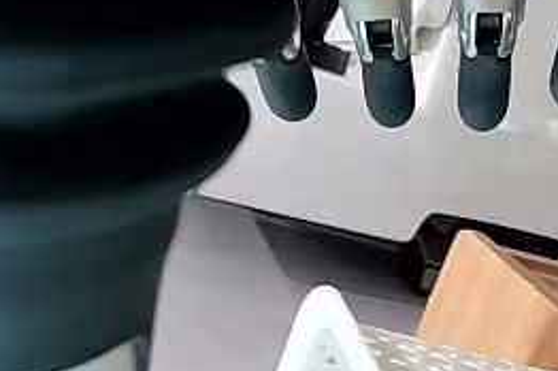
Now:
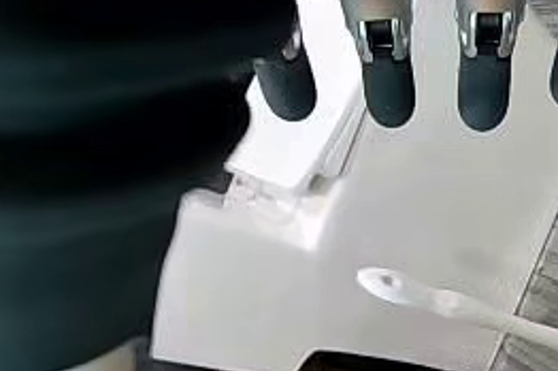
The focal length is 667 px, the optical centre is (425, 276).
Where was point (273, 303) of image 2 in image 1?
[386, 160]
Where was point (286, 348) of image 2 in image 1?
[402, 212]
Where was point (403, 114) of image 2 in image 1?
on the gripper
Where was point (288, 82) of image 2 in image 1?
on the gripper
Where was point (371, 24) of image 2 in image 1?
on the gripper
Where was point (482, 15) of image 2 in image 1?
on the gripper
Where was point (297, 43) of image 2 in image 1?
on the gripper
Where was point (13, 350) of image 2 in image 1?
on the gripper
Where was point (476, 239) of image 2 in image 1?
out of view
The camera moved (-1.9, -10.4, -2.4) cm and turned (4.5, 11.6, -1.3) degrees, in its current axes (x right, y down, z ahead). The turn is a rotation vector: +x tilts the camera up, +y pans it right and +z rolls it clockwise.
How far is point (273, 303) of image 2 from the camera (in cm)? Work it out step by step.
In image 1: (386, 160)
Lens distortion: small
Corrected for the turn = (386, 160) rotated by (-4.5, -11.6, 1.3) degrees = (250, 208)
Parallax in y = 208 - 303 = -95 px
Pixels from centre = 208 - 276 = -68 px
Depth = (focal length * move down - pixels from centre * move ahead) / parallax = (667 * (-10.4) - (-68) * (-2.4)) / (-95) = (-6936.8 - 163.2) / (-95) = -7100 / (-95) = 74.7 cm
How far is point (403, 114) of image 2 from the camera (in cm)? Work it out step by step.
In image 1: it moves with the camera, so can't triangulate
Depth ≈ 18.2 cm
